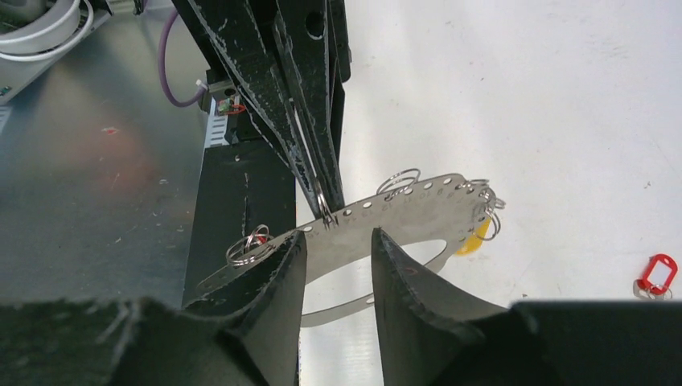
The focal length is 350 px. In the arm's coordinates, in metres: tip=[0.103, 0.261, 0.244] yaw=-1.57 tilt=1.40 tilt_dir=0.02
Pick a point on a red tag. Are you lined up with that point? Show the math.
Red tag: at (659, 273)
Going straight down, the gripper lands at: (342, 254)
Error right in the picture ≈ 0.297 m
Error up in the picture ≈ 0.044 m (as if seen from straight overhead; perspective puts the point's pixel below the landing spot)
Picture right, in the arm's axes = (cos(yaw), sin(yaw)) = (cos(-1.57), sin(-1.57)) = (0.001, -1.000)
Picture up, in the arm's axes = (-sin(yaw), cos(yaw)) = (1.000, 0.001)
Move = error right × picture right + error up × picture up = 0.297 × (0.001, -1.000) + 0.044 × (1.000, 0.001) = (0.044, -0.297) m
New position = tip + move = (0.103, 0.261) + (0.044, -0.297) = (0.147, -0.036) m
Length of the move = √(0.044² + (-0.297)²) = 0.300 m
Lined up (within 0.02 m)? 0.300 ≥ 0.02, so no
